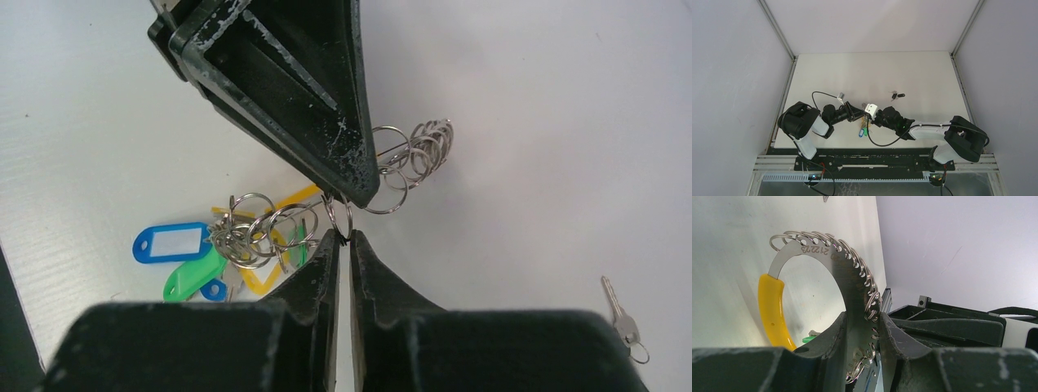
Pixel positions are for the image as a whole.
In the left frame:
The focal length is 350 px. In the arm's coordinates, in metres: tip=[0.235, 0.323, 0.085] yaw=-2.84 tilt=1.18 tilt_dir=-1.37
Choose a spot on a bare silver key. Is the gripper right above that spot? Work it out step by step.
Bare silver key: at (619, 320)
Where the gripper would land: (314, 256)
Offset right in the image ≈ 0.242 m
Offset up in the image ≈ -0.045 m
Image right, in the arm's axes = (cos(yaw), sin(yaw)) = (cos(-2.84), sin(-2.84)) = (-0.955, -0.297)
Image up, in the arm's axes = (-sin(yaw), cos(yaw)) = (0.297, -0.955)
Move = offset right × image right + offset up × image up = 0.242 × (-0.955, -0.297) + (-0.045) × (0.297, -0.955) = (-0.244, -0.029) m
Goal = tip + move = (0.235, 0.323) + (-0.244, -0.029) = (-0.009, 0.294) m
Distance to move = √((-0.244)² + (-0.029)²) = 0.246 m
Lined up (within 0.02 m)? 0.246 ≥ 0.02, so no
